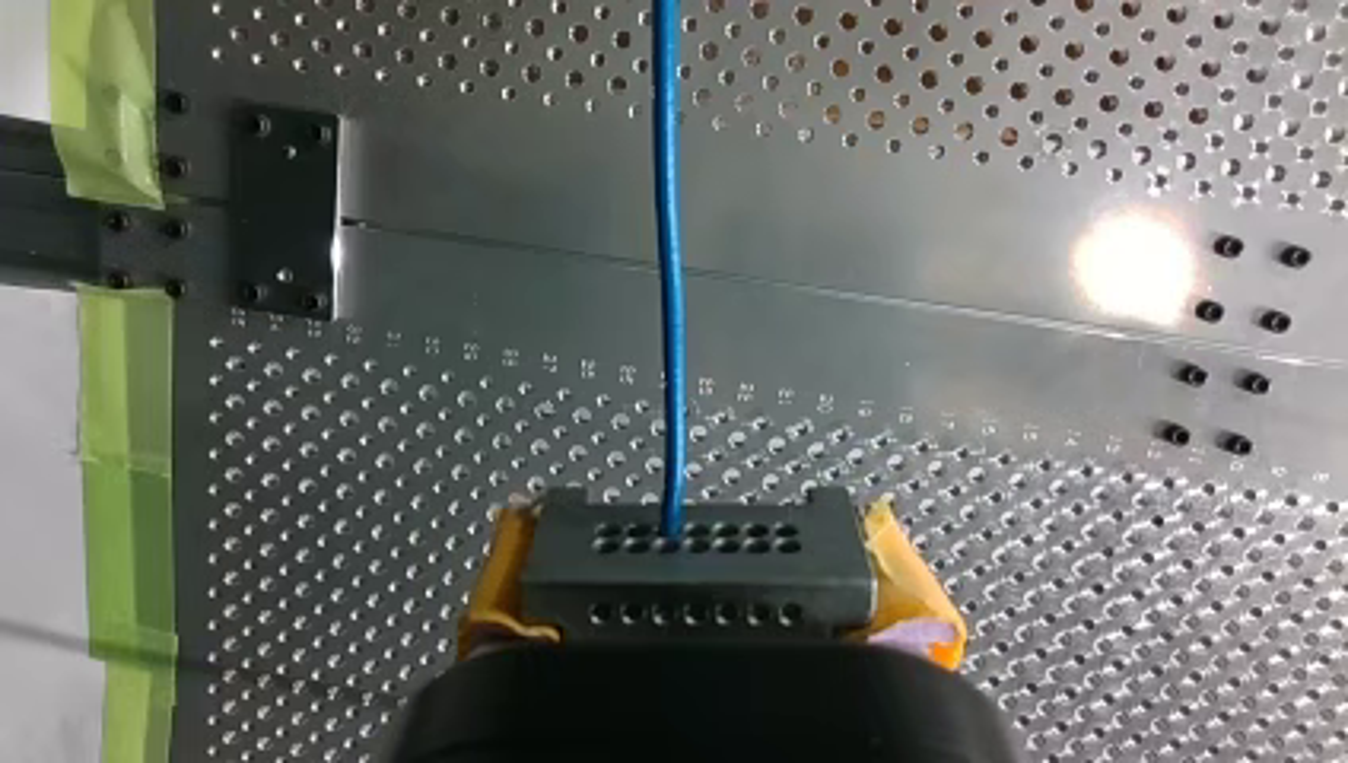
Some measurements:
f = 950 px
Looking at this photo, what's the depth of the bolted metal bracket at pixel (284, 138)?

Looks like 457 millimeters.

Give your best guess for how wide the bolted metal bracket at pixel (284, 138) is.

52 millimeters, roughly.

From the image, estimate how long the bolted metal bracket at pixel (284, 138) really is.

Around 97 millimeters, longest side.

